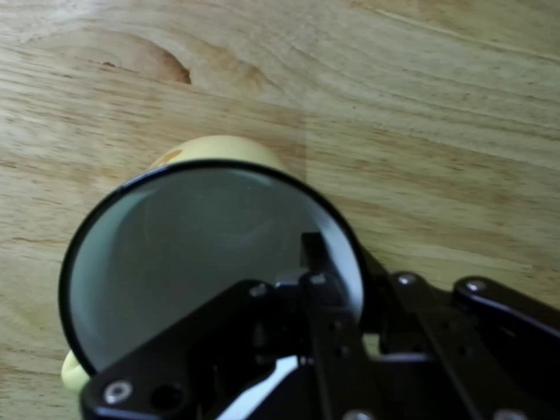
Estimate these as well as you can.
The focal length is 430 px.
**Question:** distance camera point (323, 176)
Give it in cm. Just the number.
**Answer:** 21.5

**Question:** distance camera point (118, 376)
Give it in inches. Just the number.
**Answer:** 3.4

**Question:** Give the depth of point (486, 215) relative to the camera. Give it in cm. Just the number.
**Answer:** 22.7

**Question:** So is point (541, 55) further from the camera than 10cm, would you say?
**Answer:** yes

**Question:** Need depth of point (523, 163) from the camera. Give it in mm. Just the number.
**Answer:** 221

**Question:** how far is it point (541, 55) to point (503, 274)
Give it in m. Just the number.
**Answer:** 0.111

